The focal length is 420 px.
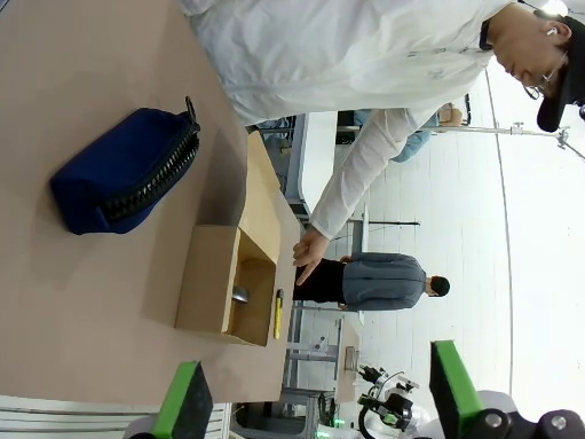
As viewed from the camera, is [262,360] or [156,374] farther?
[262,360]

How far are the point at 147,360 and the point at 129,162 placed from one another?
304 mm

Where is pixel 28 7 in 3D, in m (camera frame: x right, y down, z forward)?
(-0.270, -0.217, 0.321)

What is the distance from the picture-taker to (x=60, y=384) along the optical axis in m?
0.390

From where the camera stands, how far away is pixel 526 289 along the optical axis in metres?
4.007

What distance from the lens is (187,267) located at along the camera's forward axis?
685 millimetres

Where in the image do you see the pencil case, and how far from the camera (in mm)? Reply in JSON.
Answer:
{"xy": [129, 170], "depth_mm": 429}

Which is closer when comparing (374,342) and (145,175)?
(145,175)

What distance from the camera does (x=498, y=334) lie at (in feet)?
12.865

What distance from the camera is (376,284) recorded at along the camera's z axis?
316.6 centimetres

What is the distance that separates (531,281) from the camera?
402.1 centimetres

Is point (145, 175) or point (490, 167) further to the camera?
point (490, 167)

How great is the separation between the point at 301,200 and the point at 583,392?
3.994 m

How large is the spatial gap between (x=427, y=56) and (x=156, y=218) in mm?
561

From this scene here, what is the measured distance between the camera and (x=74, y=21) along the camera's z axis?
394 mm

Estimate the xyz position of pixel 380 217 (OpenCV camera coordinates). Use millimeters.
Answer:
(1046, -32, 4853)

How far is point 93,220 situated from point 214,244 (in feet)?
1.009

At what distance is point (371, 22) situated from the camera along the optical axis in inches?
25.04
